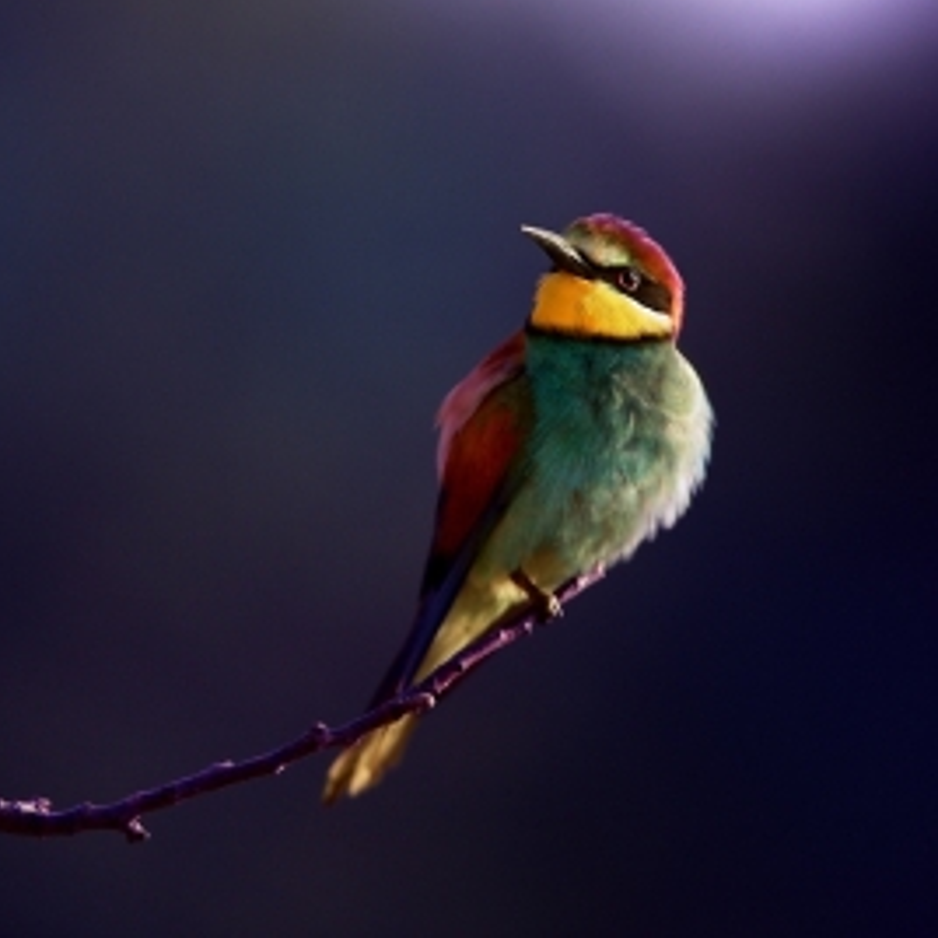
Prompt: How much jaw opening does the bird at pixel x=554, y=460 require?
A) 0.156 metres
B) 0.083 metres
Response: B

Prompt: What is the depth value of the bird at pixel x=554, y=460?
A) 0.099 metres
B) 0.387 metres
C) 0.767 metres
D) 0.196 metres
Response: C

